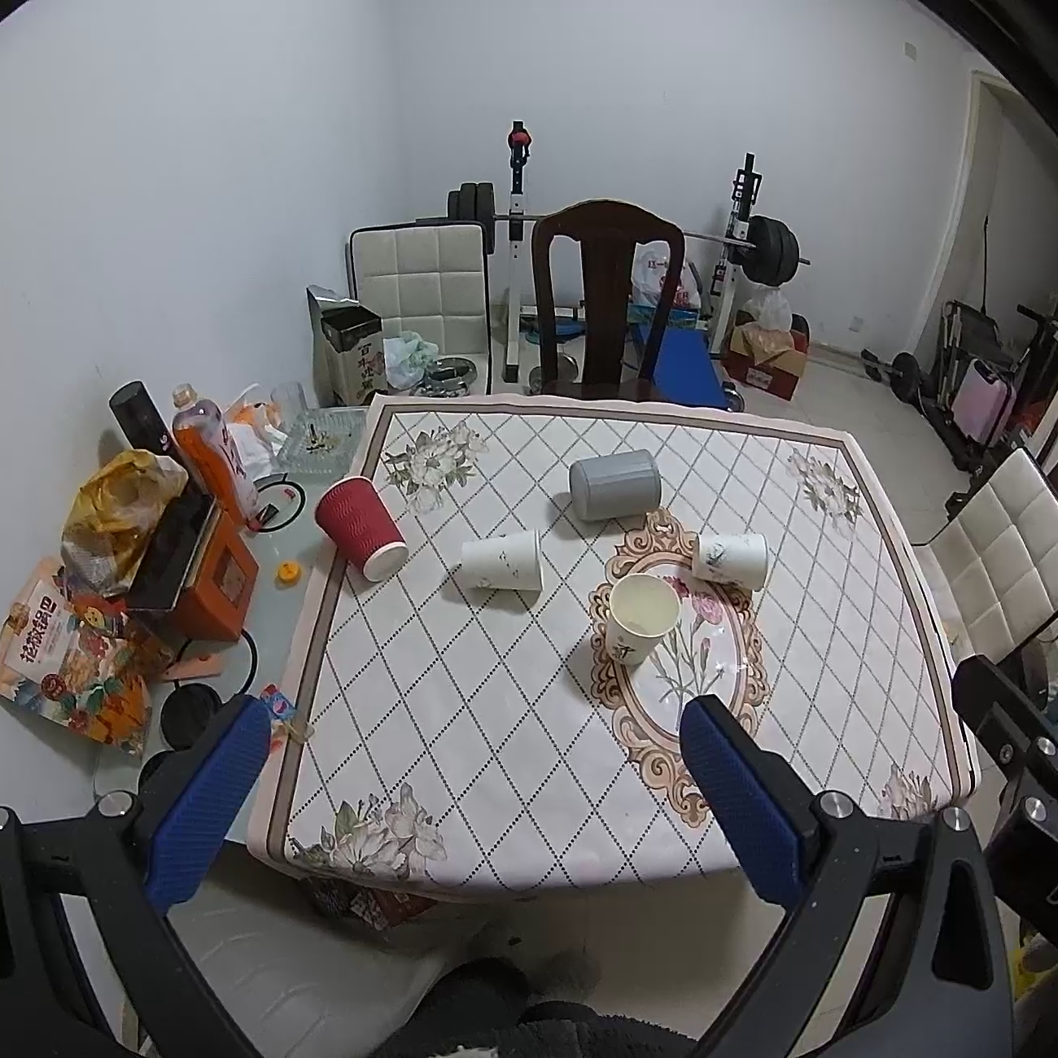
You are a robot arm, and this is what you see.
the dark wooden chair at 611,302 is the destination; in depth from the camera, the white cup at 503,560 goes farther
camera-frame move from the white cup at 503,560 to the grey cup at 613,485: 13.7 centimetres to the right, 9.0 centimetres up and 4.4 centimetres forward
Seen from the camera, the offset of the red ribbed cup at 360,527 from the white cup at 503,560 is 16.2 centimetres to the left, 3.7 centimetres up and 2.6 centimetres forward.
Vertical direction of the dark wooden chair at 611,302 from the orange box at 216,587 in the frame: up
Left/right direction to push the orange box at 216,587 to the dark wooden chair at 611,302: right.
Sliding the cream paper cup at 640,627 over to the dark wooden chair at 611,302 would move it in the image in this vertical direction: up.
